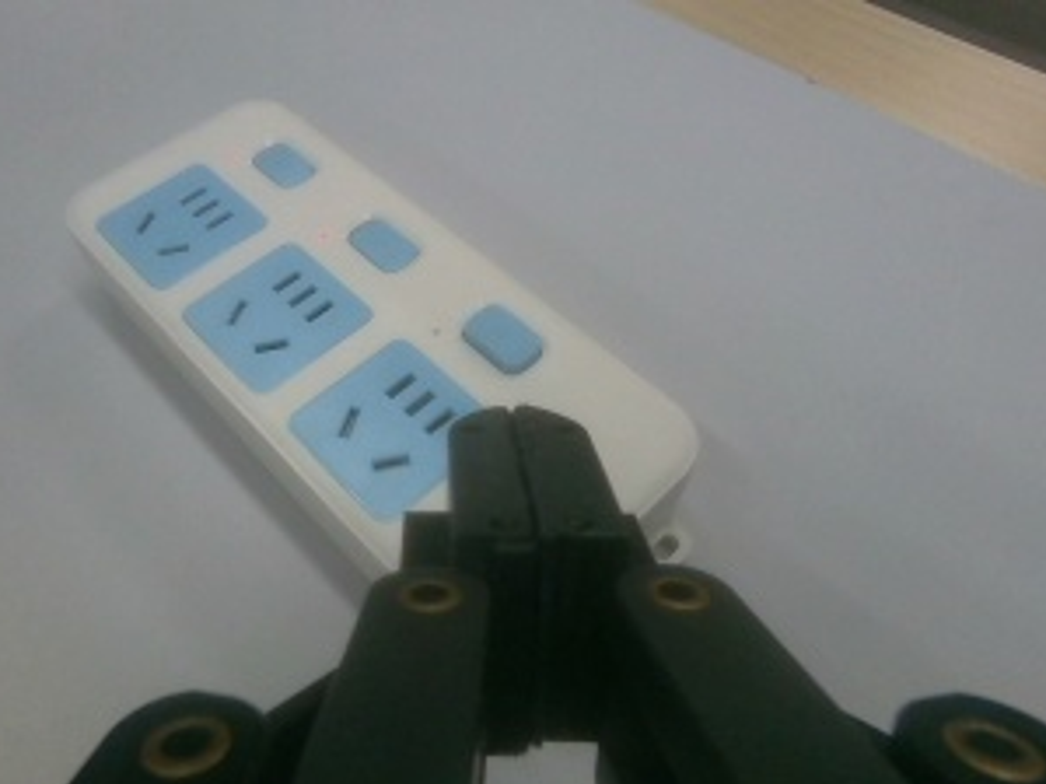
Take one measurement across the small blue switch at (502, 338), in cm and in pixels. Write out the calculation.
Real size ≈ 1.7 cm
Edge pixels: (477, 317), (530, 362)
Size in the image = sqrt((530 - 477)^2 + (362 - 317)^2) = 70 px
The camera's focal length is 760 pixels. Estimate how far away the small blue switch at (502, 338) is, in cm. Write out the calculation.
Depth = focal length * real size / size in the image = 760 * 1.7 / 70 = 18.5 cm
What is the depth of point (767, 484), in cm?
18.8
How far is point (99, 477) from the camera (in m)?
0.192
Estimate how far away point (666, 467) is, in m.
0.158
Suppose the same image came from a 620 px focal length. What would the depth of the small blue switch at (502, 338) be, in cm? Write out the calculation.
Depth = focal length * real size / size in the image = 620 * 1.7 / 70 = 15.1 cm
